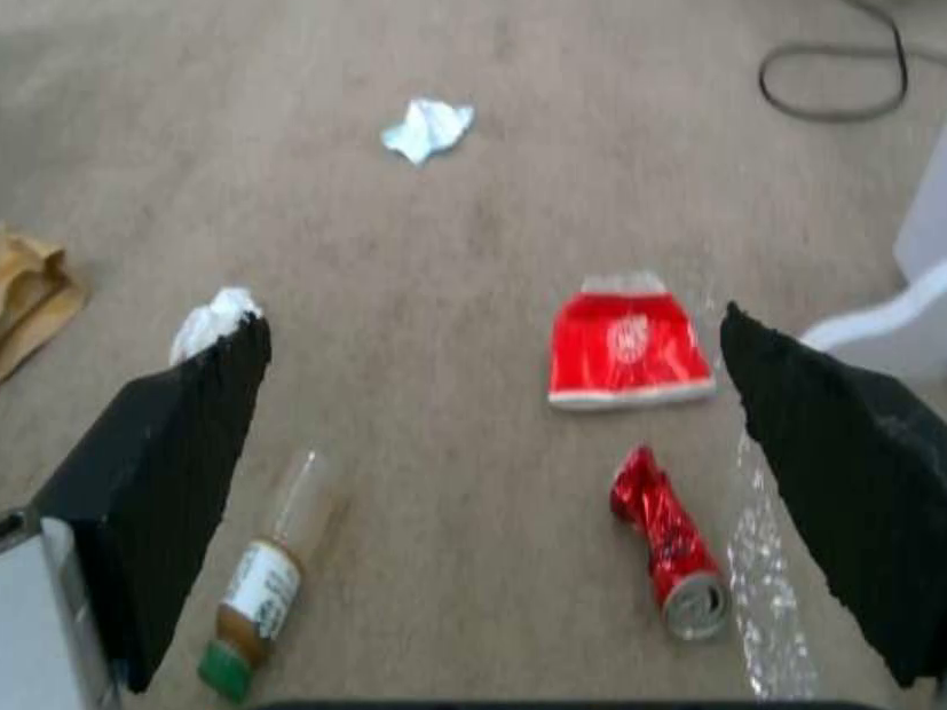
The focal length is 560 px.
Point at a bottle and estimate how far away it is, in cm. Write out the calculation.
Pixel: (267, 580)
Opposite edges: (241, 561), (298, 587)
Apparent size = sqrt((298 - 241)^2 + (587 - 561)^2) = 63 px
Physical size ≈ 5.0 cm
Distance from the camera = focal length * physical size / apparent size = 560 * 5.0 / 63 = 44.4 cm
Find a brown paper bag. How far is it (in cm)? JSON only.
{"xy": [0, 299], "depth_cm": 71.5}
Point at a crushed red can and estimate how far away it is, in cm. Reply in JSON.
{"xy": [691, 591], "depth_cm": 41.9}
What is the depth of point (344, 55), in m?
1.12
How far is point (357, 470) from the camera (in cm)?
56.6
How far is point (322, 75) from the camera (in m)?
1.08
